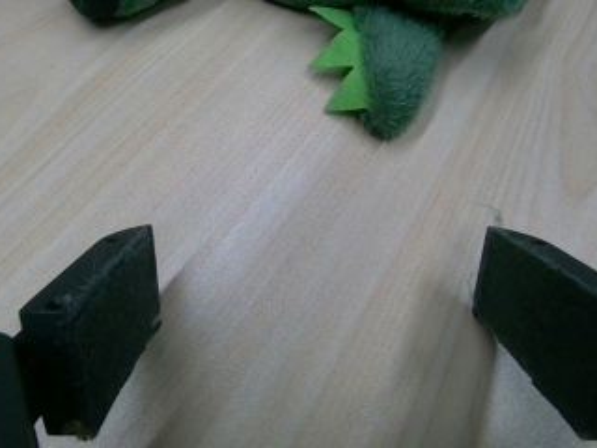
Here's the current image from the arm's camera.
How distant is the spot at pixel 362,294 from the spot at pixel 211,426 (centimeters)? 4.8 centimeters
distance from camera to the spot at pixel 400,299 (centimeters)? 10.6 centimeters
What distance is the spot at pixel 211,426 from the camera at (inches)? 3.6 inches
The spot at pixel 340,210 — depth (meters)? 0.118 meters
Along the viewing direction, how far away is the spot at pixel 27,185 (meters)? 0.118 meters
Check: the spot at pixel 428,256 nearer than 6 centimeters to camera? No
